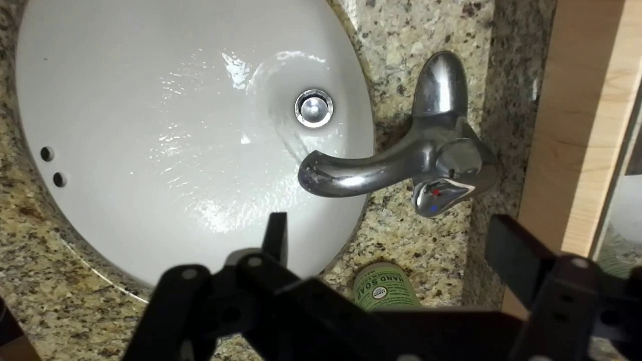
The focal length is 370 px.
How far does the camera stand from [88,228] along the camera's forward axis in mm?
425

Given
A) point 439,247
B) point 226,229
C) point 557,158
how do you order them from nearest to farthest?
1. point 557,158
2. point 439,247
3. point 226,229

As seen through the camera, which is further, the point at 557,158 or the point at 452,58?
the point at 452,58

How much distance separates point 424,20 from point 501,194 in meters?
0.176

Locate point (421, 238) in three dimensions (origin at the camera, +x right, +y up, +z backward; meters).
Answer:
(0.119, -0.067, -0.432)

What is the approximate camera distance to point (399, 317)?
0.094 m

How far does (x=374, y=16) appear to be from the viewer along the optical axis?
0.318 metres

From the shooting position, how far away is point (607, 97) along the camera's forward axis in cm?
22.0

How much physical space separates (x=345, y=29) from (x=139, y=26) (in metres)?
0.190

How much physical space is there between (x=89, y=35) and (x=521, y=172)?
1.344 feet

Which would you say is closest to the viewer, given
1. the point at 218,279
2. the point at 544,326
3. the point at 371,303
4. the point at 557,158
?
the point at 544,326

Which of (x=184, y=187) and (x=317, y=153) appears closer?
(x=317, y=153)

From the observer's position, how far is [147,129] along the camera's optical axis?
41.5cm

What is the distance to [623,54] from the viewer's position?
0.208m

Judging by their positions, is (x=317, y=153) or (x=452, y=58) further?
(x=452, y=58)

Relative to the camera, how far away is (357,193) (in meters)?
0.308

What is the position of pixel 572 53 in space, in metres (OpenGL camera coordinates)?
(0.164, 0.084, -0.240)

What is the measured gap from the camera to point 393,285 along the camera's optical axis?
0.396 m

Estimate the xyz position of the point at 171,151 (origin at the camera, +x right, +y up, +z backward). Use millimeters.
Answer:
(-175, 36, -430)

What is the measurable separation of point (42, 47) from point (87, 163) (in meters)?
0.132

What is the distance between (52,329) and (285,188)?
330 mm

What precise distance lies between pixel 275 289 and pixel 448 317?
4.5cm

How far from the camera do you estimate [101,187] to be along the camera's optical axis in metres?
0.438
